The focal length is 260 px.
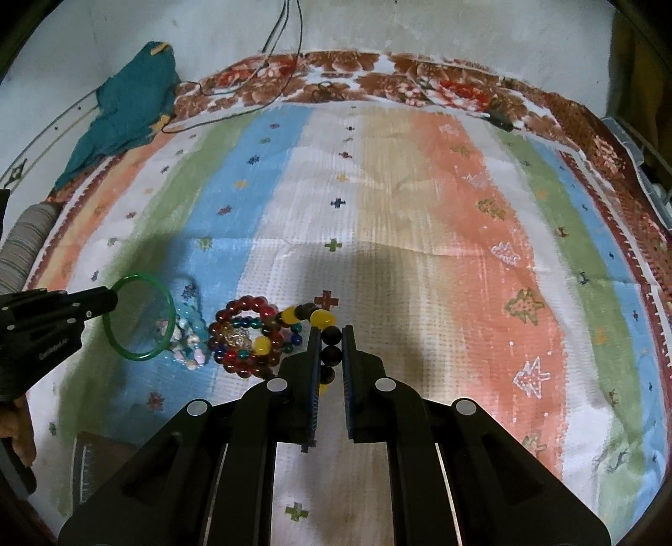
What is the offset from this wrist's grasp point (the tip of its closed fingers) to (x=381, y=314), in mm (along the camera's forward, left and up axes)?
(75, -36, 4)

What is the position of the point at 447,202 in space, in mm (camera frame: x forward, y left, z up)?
(277, -132, 84)

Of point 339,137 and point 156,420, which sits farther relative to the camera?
point 339,137

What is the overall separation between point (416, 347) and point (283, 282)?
12.5cm

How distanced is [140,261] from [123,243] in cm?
6.5

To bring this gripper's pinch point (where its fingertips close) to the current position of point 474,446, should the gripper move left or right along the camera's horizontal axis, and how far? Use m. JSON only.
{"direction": "right", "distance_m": 0.033}

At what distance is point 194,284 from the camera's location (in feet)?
0.768

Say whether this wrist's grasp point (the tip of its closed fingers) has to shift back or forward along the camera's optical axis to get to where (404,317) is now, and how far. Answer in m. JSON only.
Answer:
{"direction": "forward", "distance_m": 0.072}

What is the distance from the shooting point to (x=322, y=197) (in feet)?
0.938

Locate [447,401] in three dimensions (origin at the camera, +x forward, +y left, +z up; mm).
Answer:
(163, -83, -95)

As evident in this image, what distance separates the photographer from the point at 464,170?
12.59 inches

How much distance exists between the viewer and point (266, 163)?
1.128 ft

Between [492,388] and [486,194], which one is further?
[486,194]

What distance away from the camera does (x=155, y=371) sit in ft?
0.599

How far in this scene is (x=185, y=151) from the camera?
0.400 m

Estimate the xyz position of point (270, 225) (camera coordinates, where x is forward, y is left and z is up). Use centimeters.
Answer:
(26.7, 7.0, 5.2)

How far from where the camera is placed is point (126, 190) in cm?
35.2

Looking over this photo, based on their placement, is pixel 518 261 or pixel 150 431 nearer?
pixel 150 431

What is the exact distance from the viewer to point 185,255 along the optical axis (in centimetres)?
25.6

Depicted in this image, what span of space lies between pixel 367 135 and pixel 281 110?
0.222m

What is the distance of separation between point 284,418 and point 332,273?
0.169 metres

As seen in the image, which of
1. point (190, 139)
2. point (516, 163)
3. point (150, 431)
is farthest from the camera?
point (190, 139)

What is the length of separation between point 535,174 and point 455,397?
0.413 metres

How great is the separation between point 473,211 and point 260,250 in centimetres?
24.4

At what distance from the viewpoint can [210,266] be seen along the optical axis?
0.244 metres

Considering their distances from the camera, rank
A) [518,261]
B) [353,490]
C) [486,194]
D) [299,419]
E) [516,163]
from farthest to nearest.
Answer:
[516,163], [486,194], [518,261], [353,490], [299,419]

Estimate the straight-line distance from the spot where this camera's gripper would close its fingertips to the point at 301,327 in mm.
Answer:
78
